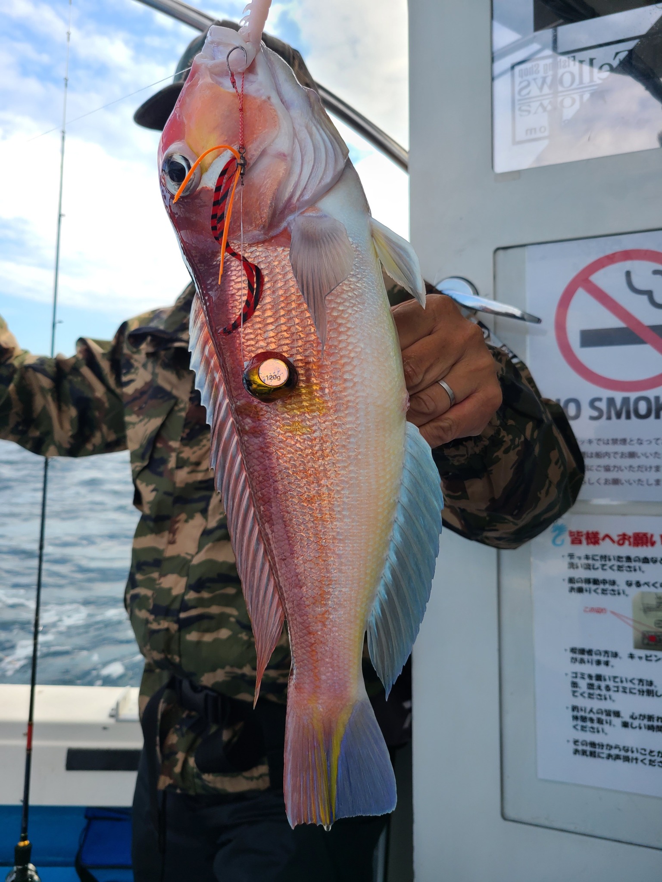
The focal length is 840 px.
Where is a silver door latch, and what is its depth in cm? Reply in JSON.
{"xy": [479, 302], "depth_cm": 64.3}
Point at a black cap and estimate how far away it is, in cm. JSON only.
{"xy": [172, 90], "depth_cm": 98.6}
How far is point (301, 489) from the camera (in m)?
0.482
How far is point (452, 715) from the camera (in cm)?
76.7
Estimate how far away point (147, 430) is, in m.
1.003
